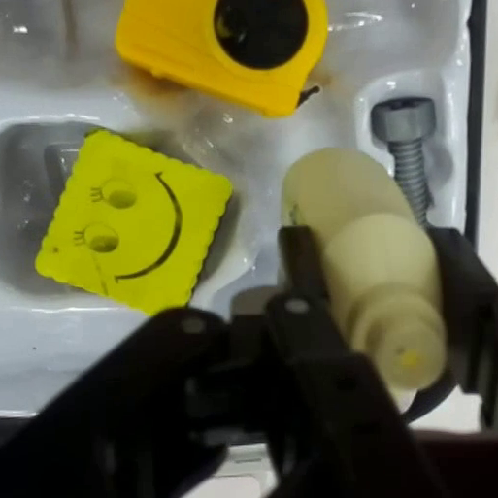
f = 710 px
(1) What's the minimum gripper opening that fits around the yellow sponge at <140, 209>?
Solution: 0.049 meters
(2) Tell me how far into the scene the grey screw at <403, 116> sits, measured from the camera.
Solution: 0.226 meters
